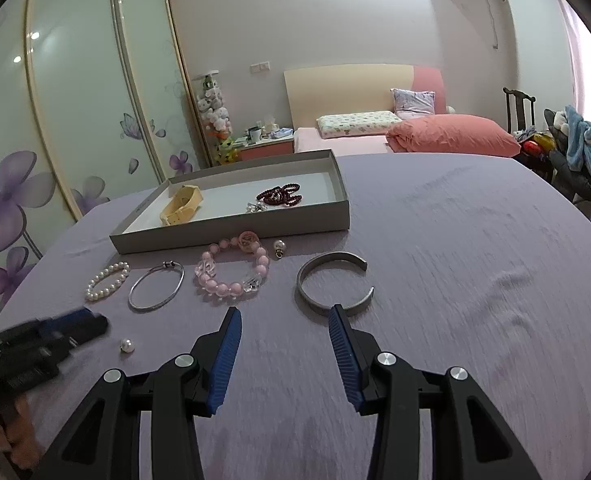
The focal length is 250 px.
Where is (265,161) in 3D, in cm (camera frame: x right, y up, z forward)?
(-5.2, 14.0, 42.9)

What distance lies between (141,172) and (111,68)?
745 mm

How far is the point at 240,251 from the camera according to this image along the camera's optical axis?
0.26 m

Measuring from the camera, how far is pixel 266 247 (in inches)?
10.26

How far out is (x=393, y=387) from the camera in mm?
61

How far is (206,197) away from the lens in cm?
40.9

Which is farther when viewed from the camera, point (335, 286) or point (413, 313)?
point (335, 286)

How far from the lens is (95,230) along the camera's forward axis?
416 millimetres

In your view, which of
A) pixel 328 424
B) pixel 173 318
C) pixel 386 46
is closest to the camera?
pixel 328 424

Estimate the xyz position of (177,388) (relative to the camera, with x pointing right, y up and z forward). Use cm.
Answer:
(-3.5, -4.4, 5.9)

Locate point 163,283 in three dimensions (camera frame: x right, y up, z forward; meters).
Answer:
(-0.140, -0.045, 0.238)

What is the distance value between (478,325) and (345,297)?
0.11m

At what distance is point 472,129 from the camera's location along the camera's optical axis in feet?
3.09

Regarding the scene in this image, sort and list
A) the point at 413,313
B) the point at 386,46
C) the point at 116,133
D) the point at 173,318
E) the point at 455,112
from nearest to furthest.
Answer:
1. the point at 413,313
2. the point at 173,318
3. the point at 116,133
4. the point at 386,46
5. the point at 455,112

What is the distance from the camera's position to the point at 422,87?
1.76 meters

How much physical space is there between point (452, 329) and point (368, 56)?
236.9cm

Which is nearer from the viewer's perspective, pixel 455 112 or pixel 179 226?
pixel 179 226

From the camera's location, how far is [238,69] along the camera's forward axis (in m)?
1.82

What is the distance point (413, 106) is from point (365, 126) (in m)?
0.62

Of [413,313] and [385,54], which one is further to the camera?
[385,54]

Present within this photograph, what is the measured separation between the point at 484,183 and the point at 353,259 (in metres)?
0.30

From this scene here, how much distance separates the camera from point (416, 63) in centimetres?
168.4

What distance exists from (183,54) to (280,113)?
113.7cm
